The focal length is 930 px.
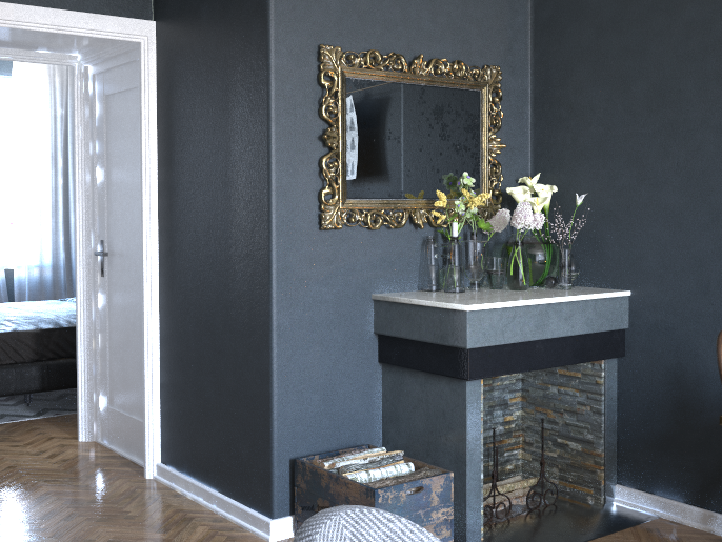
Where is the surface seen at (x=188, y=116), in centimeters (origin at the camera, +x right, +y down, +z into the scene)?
(-80, -72, 434)

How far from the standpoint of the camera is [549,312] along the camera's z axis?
3888mm

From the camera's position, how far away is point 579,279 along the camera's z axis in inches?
174

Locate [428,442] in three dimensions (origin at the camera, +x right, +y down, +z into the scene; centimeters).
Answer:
(28, 71, 390)

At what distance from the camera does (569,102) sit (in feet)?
14.5

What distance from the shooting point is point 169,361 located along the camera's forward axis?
4.61 metres

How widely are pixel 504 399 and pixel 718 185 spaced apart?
1450 millimetres

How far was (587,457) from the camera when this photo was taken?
4290 millimetres

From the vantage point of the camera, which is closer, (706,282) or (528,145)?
(706,282)

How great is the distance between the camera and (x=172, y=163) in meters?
4.50

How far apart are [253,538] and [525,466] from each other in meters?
1.46

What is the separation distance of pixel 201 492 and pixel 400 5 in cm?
238

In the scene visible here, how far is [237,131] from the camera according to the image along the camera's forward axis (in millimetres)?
3972

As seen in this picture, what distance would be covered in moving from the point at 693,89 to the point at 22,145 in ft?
21.9

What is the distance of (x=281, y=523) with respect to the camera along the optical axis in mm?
3856

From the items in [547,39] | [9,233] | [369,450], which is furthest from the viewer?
[9,233]

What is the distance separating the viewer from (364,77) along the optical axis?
3.98 m

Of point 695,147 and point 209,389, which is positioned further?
point 209,389

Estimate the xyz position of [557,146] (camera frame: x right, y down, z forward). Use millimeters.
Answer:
(953, -603, 4490)

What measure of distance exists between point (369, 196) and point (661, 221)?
1.27 meters

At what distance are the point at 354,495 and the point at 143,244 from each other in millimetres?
1830

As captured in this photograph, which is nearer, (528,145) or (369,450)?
(369,450)

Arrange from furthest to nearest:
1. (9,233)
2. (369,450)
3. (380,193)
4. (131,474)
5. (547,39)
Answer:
(9,233) > (131,474) > (547,39) > (380,193) > (369,450)
